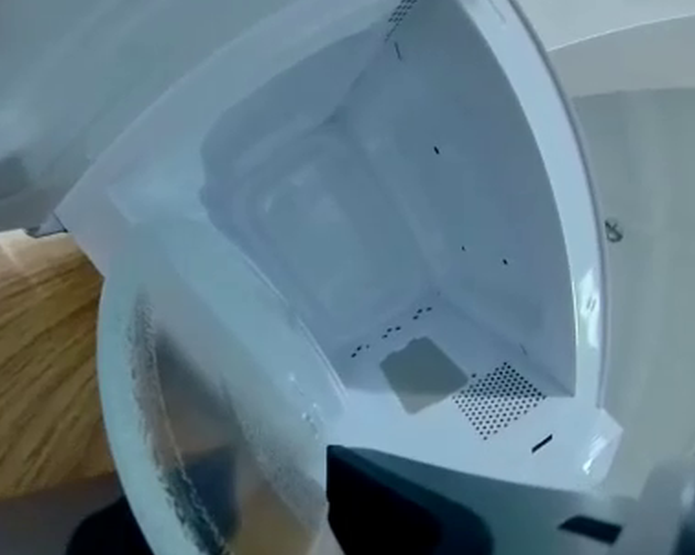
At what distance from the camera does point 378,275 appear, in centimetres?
38.1 cm

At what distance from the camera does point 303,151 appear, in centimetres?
31.7 cm

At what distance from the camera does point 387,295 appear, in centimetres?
39.2 cm

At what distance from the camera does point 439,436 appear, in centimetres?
21.6 cm

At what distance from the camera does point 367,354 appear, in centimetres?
36.4 cm

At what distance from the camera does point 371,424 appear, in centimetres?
26.2 cm

